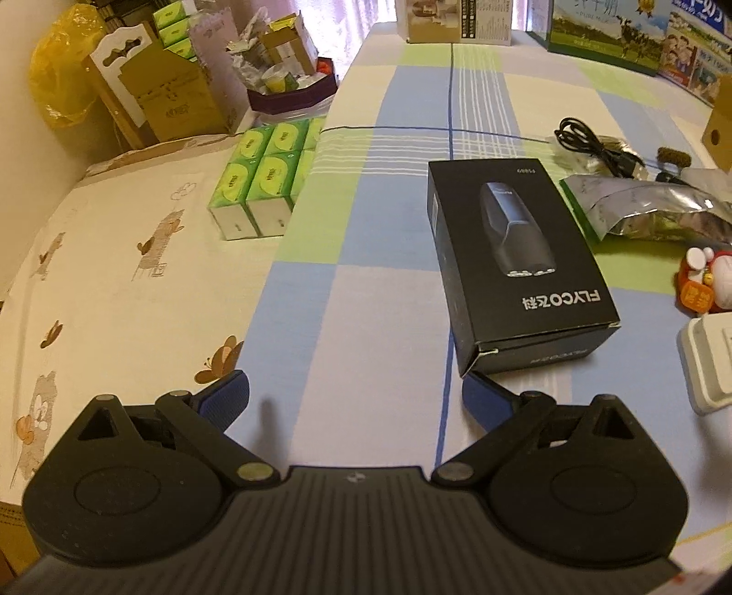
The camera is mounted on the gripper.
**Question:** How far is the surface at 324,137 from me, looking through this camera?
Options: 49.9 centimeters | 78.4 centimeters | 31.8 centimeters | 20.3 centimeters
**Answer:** 31.8 centimeters

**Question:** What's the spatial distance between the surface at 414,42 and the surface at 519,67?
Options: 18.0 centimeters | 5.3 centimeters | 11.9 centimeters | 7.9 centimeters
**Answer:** 18.0 centimeters

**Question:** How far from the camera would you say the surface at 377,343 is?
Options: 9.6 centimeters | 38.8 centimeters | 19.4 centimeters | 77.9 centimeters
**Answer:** 19.4 centimeters

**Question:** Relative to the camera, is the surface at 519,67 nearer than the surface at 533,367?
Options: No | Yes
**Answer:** No

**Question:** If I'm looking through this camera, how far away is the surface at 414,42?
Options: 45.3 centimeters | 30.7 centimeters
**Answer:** 45.3 centimeters

